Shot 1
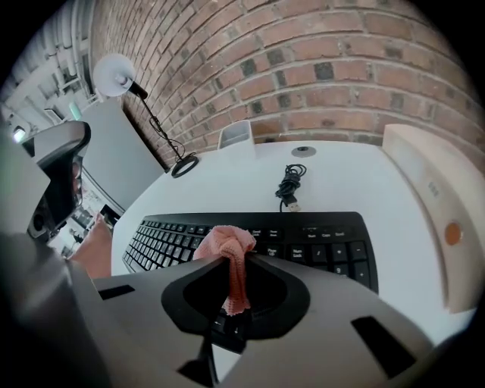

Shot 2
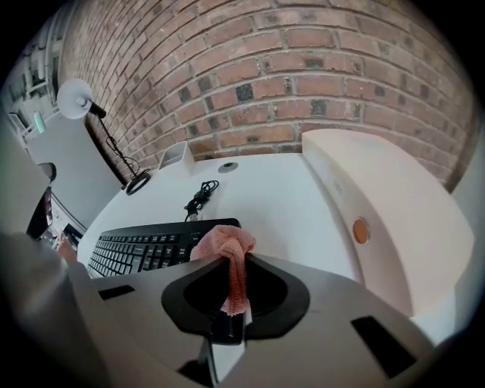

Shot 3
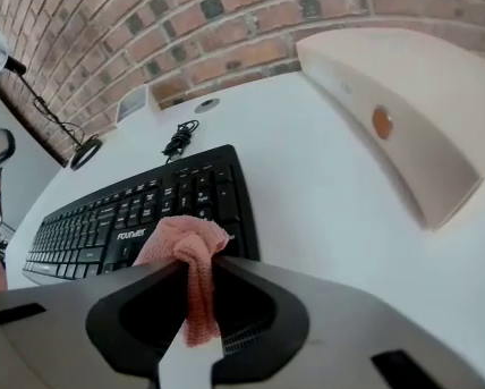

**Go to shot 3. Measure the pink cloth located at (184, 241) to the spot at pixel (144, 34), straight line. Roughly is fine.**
44 centimeters.

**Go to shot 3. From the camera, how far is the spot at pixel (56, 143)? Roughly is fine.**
59 centimeters.

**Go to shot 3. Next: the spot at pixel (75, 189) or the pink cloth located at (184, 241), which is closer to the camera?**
The pink cloth located at (184, 241).

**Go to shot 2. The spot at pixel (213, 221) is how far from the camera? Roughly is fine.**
15 centimeters.

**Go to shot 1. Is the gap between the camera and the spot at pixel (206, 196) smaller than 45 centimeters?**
Yep.

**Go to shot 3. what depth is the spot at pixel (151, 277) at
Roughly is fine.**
7 centimeters.

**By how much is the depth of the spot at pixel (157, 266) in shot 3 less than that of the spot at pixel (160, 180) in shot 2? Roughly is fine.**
30 centimeters.

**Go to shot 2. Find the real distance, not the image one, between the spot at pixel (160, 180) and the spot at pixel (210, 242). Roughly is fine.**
39 centimeters.

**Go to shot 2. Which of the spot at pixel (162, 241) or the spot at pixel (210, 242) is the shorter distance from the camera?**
The spot at pixel (210, 242).

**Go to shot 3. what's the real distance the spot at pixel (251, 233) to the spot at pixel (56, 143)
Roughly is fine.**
120 centimeters.

